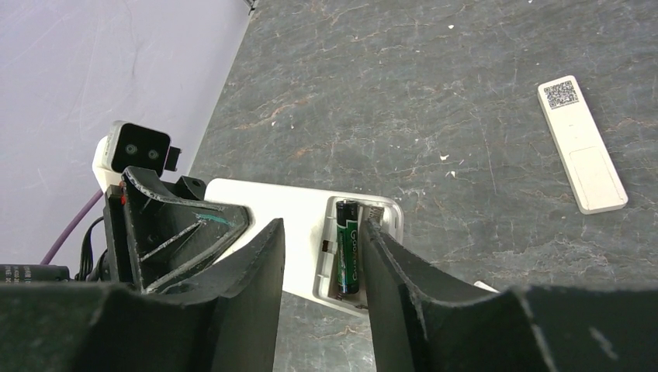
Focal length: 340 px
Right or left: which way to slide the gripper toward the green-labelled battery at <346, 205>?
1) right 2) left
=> 1)
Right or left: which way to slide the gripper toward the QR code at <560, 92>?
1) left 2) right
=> 2)
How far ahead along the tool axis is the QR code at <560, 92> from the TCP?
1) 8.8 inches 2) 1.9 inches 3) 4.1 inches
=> 1)
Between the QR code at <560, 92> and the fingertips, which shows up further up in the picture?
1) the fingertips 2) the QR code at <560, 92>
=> 2)
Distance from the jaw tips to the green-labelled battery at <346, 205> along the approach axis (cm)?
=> 0.7 centimetres
